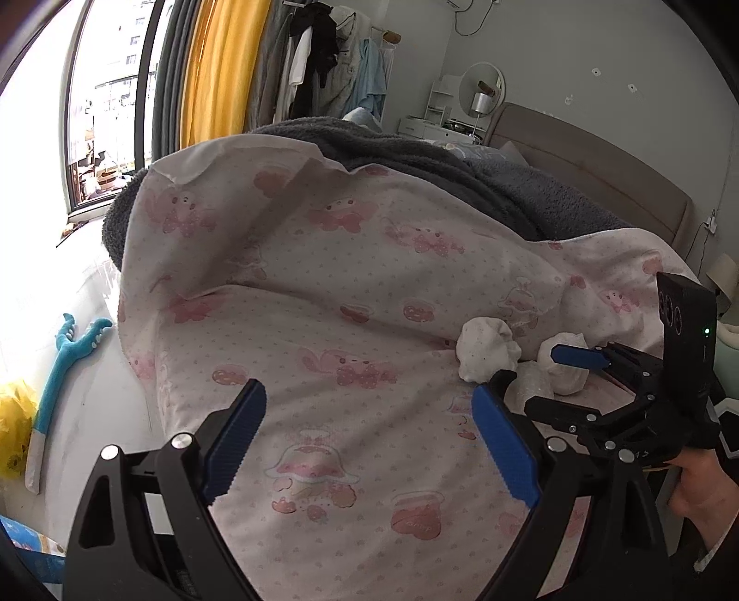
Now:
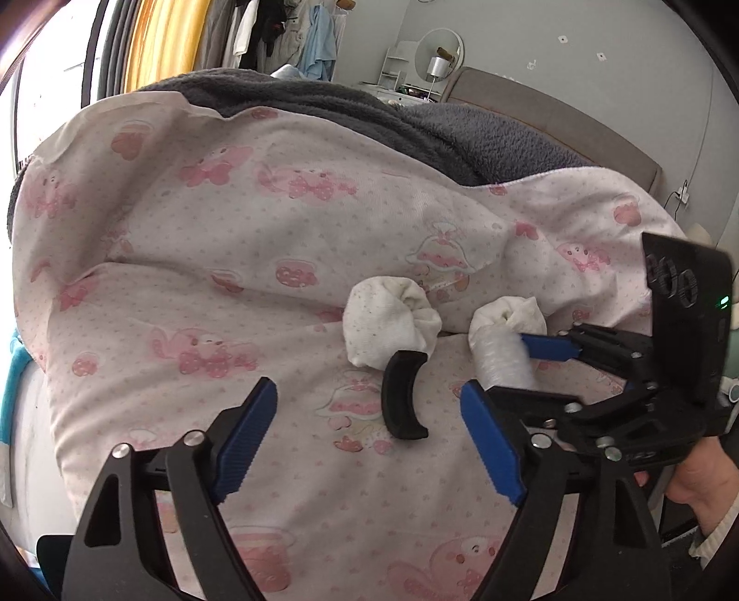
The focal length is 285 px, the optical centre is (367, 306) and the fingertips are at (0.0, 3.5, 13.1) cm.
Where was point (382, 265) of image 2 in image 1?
[481, 308]
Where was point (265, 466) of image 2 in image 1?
[417, 449]
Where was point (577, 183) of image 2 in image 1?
[616, 242]
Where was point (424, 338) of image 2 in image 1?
[513, 362]
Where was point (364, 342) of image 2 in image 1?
[476, 364]
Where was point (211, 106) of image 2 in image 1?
[334, 158]
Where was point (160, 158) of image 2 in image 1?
[286, 198]
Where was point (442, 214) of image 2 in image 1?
[521, 270]
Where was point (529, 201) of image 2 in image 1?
[579, 255]
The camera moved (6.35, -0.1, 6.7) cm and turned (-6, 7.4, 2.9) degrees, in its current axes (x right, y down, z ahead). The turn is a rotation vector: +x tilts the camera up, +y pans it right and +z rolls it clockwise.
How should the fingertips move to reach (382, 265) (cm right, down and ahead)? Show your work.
Match in image 1: (481, 308)
Lens distortion: too large to triangulate
Estimated depth ≈ 19.8 cm
Right of the camera = (x - centre x) · depth / focal length = (382 - 367) · 19.8 / 285 = 1.0 cm
Down from the camera = (y - centre y) · depth / focal length = (265 - 306) · 19.8 / 285 = -2.8 cm
From the fingertips = (right, down, depth) - fingertips = (1.0, -2.8, 19.8) - (0.0, 3.5, 13.1) = (1.0, -6.3, 6.7) cm
Is that point where the fingertips would close? no
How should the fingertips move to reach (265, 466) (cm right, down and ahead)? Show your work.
Match in image 1: (417, 449)
Lens distortion: too large to triangulate
Estimated depth ≈ 11.4 cm
Right of the camera ≈ -4.9 cm
Down from the camera ≈ 7.6 cm
From the fingertips = (right, down, depth) - fingertips = (-4.9, 7.6, 11.4) - (0.0, 3.5, 13.1) = (-4.9, 4.1, -1.7) cm
Is that point where the fingertips would close? no
